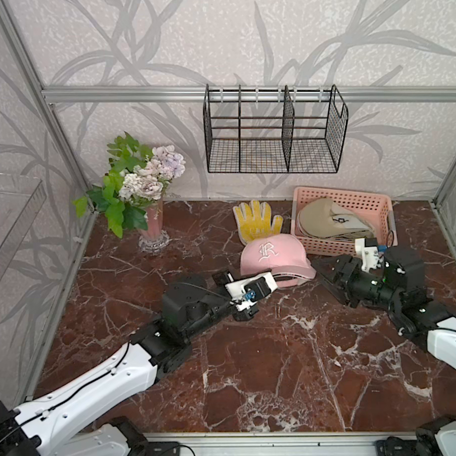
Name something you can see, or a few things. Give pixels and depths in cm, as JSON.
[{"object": "purple white flower bouquet", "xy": [138, 176], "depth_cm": 85.2}, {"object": "pink glass vase", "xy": [154, 240], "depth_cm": 108.6}]
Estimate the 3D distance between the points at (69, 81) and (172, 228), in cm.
48.9
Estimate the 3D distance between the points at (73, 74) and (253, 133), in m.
0.497
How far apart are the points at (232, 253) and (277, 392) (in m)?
0.415
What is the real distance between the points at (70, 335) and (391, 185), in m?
1.072
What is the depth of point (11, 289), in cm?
88.1
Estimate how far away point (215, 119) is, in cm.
104.6
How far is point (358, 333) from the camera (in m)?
0.936
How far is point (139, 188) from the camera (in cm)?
84.7
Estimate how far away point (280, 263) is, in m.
0.761
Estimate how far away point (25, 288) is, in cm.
93.5
